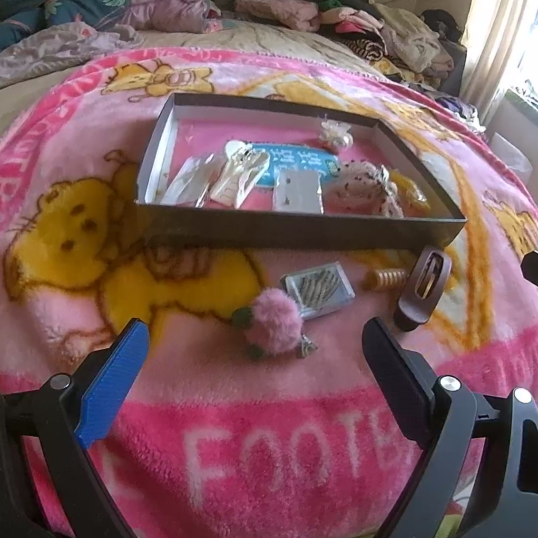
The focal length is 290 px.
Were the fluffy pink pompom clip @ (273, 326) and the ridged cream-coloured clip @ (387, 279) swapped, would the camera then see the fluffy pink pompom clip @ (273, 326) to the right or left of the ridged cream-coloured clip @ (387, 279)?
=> Right
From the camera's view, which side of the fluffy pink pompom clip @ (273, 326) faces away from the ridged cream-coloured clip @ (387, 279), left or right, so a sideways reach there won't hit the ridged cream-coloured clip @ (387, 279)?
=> Left
